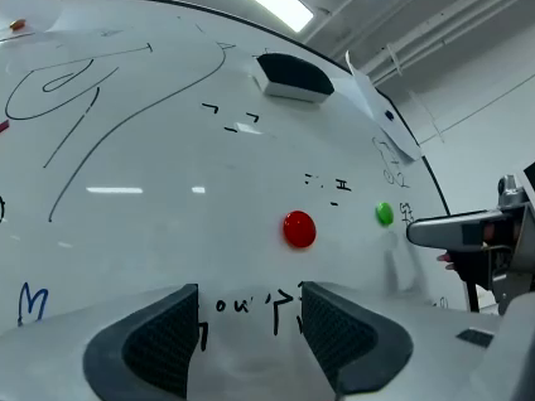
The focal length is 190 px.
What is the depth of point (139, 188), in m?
0.119
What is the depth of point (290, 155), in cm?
18.9
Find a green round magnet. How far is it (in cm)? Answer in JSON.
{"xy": [384, 211], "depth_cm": 20.4}
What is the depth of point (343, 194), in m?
0.196
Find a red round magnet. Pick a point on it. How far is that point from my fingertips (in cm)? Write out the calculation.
Where the fingertips would meet: pixel (263, 279), depth ≈ 11.0 cm
Red round magnet: pixel (300, 228), depth ≈ 14.6 cm
Ahead = object depth - fingertip depth = 14.6 - 11.0 = 3.6 cm
Right of the fingertips ≈ 3.2 cm
Down from the fingertips ≈ -2.4 cm
Distance = √(ahead² + right² + down²) = √(3.6² + 3.2² + (-2.4)²) = 5.4 cm
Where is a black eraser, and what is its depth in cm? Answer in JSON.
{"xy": [292, 76], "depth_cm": 21.5}
